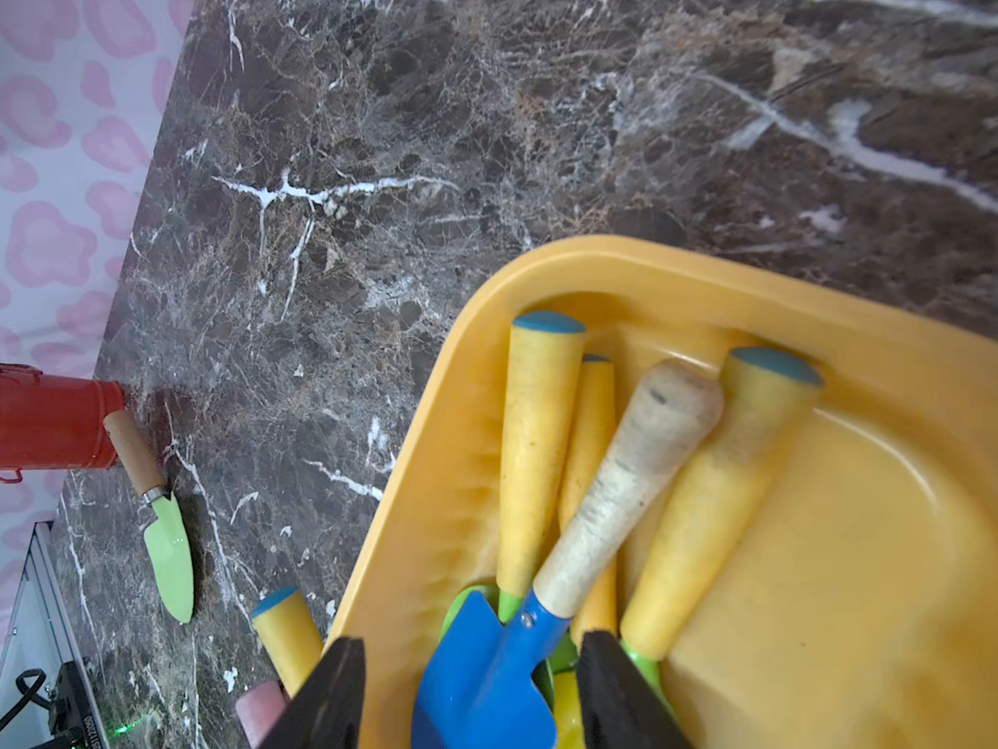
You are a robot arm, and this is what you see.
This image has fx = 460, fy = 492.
If every pixel's x is replaced by image width minus x, does the yellow handle @ (768, 380) then sit to the left or right of the blue shovel @ (483, 740)? -> left
Which way does the blue shovel @ (483, 740) slide in the picture if it's pulled toward the yellow handle @ (768, 380), left or right? -> right
Considering only the blue shovel @ (483, 740) and the yellow handle @ (768, 380), is the blue shovel @ (483, 740) in the foreground or the background? -> the background
When a scanner sweeps this picture from top to bottom, does it reach the blue shovel @ (483, 740) earlier than the yellow handle @ (768, 380)? -> no
Would a stick that only spans the distance from the camera to the blue shovel @ (483, 740) be long enough to touch the yellow handle @ (768, 380) from the camera? -> yes
